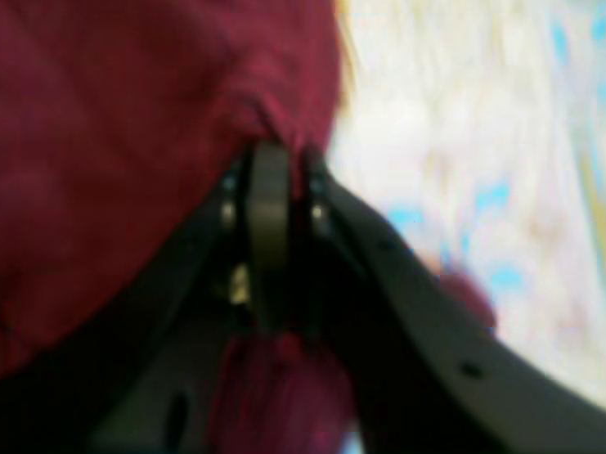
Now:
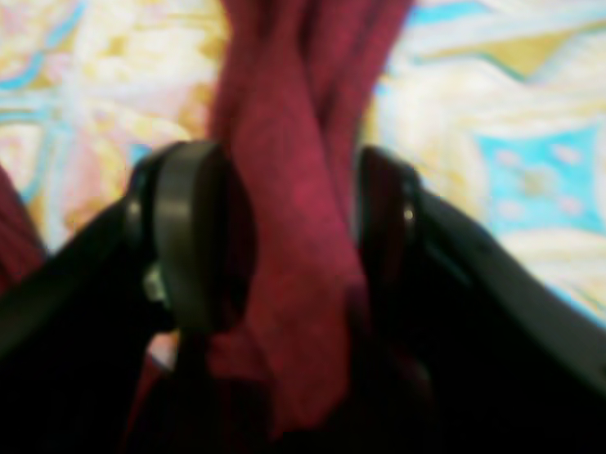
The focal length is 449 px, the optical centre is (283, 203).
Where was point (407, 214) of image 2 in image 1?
on the gripper
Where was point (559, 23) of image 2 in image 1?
out of view
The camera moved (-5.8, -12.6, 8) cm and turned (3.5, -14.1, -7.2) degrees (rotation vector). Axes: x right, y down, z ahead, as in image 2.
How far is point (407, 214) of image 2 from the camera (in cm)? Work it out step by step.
Match in image 1: it moves with the camera, so can't triangulate
Estimated depth ≈ 8.5 cm
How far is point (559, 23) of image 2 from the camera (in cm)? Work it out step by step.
Match in image 1: out of view, so can't triangulate
Estimated depth ≈ 11.6 cm
